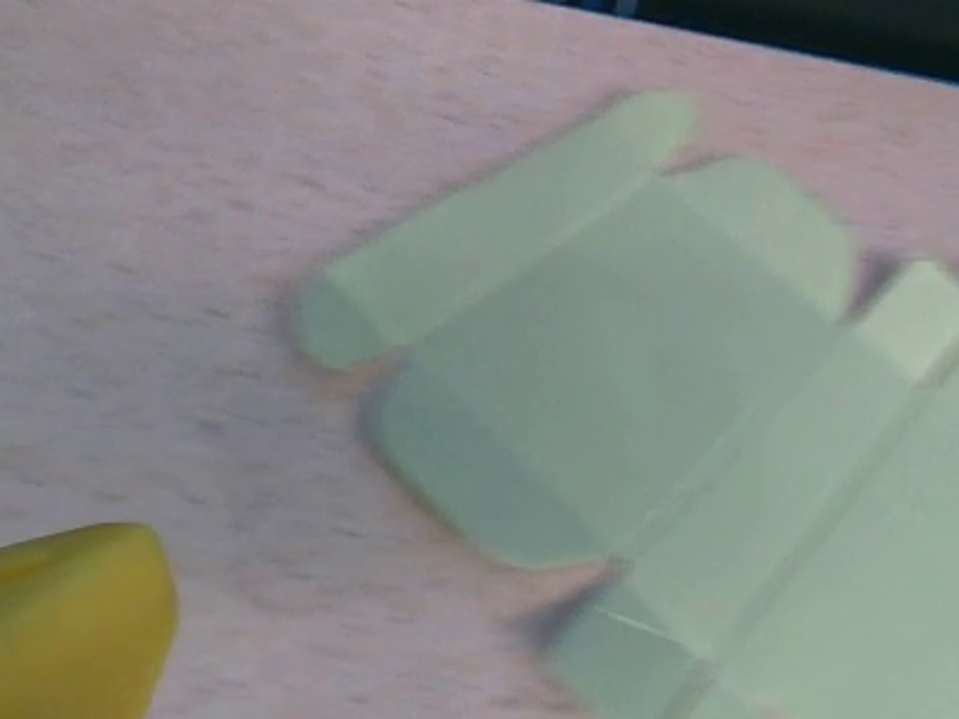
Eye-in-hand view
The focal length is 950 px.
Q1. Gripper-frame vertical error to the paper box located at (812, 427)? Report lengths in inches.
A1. Down by 5.8 inches

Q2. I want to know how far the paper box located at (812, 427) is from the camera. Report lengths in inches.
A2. 13.5 inches

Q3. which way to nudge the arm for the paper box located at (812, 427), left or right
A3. Right

